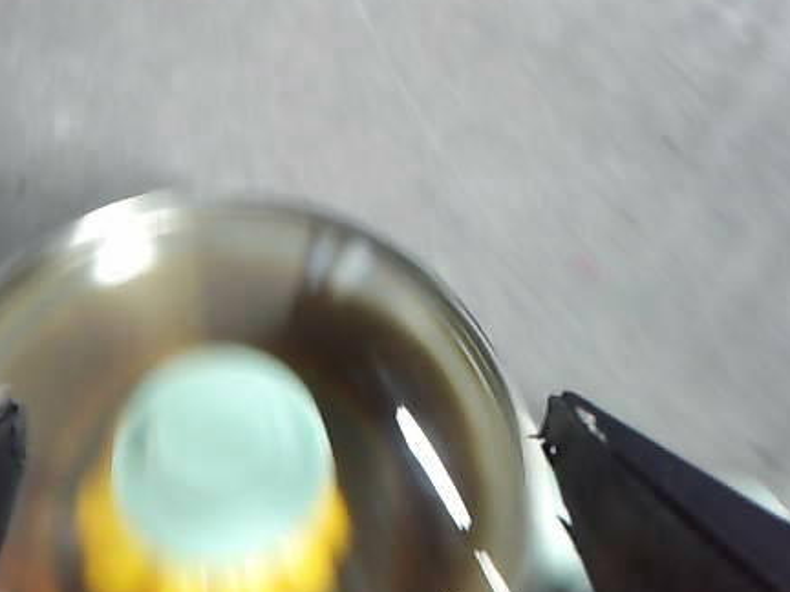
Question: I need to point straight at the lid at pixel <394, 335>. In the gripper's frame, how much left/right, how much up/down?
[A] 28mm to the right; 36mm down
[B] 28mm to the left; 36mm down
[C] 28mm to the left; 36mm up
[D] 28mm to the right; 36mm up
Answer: [A] 28mm to the right; 36mm down

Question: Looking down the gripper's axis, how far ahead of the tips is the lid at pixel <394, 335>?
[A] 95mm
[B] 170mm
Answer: [A] 95mm

